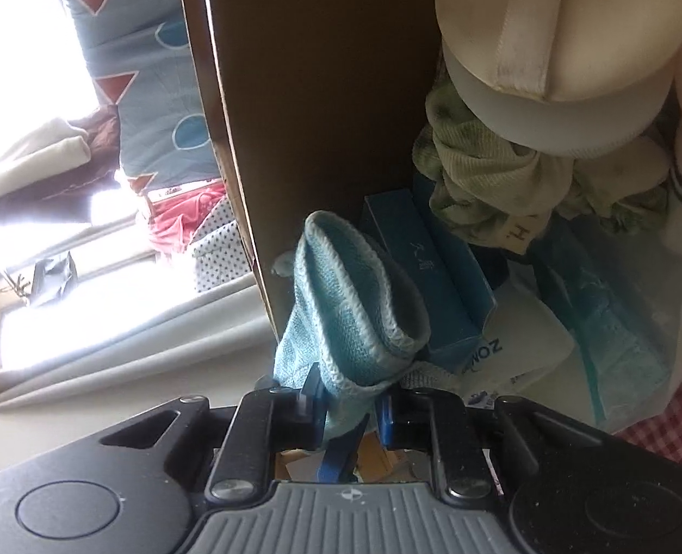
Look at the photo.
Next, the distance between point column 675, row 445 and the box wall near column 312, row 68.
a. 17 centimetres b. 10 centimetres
a
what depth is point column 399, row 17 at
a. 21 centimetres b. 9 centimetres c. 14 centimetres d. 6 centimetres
b
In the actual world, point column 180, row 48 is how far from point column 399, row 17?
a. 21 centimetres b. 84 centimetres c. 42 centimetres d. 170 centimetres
d
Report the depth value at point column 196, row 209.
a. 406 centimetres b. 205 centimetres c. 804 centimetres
b
